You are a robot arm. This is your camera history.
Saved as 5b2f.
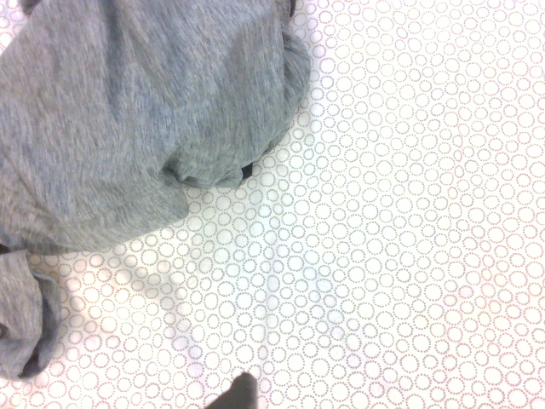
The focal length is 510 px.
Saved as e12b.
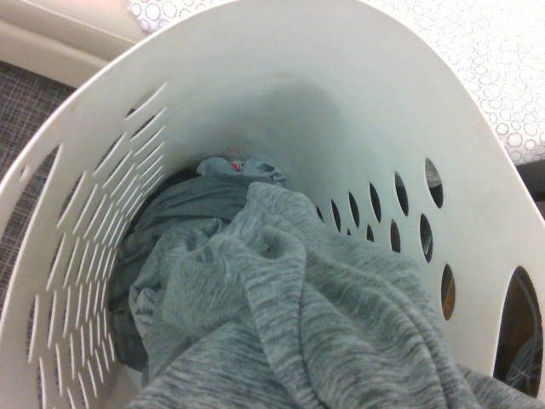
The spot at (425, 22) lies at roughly fifty-six centimetres from the camera.
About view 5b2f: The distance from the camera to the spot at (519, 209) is forty-four centimetres.
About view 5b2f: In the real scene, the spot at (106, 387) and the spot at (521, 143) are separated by forty centimetres, point to point.
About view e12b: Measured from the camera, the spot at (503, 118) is fifty-seven centimetres away.
